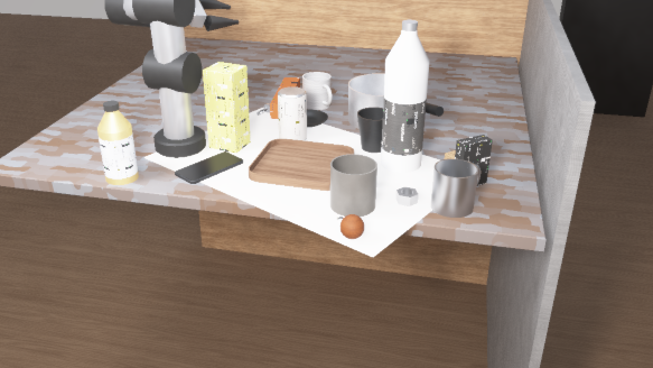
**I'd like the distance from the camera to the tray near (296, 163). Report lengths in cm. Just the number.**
140

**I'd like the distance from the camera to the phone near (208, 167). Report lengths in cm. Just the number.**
137

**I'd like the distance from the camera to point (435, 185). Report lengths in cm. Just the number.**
121

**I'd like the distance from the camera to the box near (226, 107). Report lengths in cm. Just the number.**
140

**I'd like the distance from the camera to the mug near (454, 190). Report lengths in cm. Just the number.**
118

